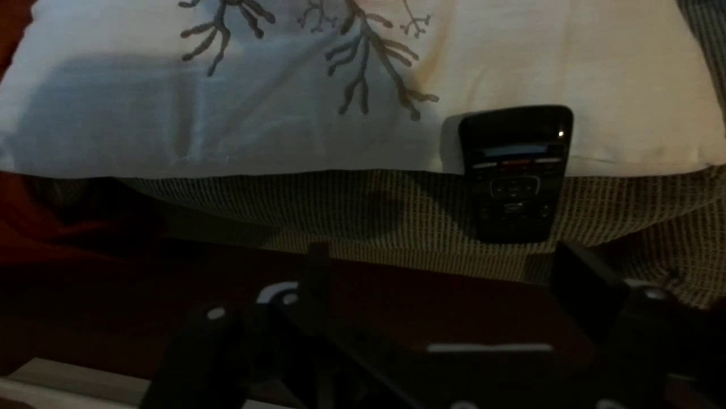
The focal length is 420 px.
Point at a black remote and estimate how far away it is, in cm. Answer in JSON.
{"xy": [513, 171], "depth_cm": 22.4}
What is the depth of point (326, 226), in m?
0.360
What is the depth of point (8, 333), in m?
0.538
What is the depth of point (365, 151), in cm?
23.1
